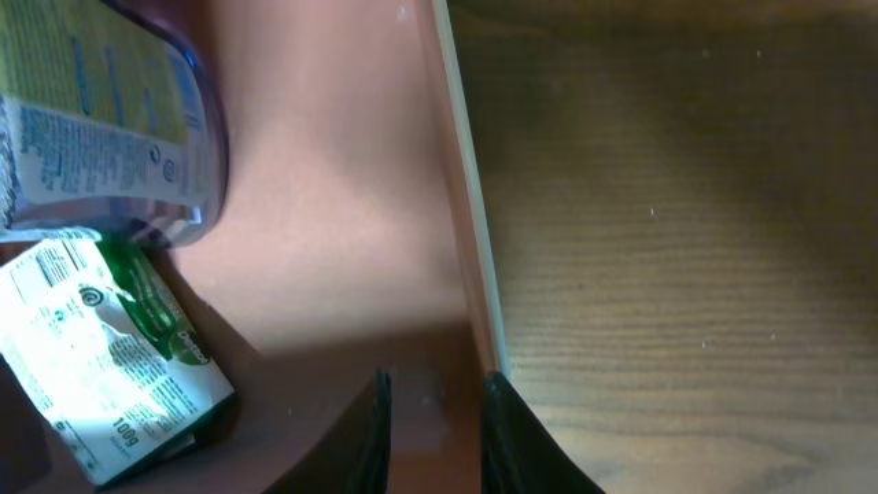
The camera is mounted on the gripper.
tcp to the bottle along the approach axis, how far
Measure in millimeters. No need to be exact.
49 millimetres
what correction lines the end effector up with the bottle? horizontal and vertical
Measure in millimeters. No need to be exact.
88 millimetres to the left and 47 millimetres up
